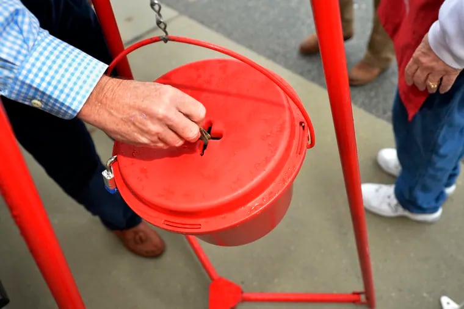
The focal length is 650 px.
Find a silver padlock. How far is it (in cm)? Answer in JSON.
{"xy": [110, 176], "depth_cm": 79.3}
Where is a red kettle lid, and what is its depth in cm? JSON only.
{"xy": [231, 152], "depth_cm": 77.1}
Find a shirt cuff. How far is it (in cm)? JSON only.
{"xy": [55, 77], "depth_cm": 71.7}
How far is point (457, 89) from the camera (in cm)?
92.8
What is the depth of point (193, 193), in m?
0.753
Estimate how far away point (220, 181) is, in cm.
75.5
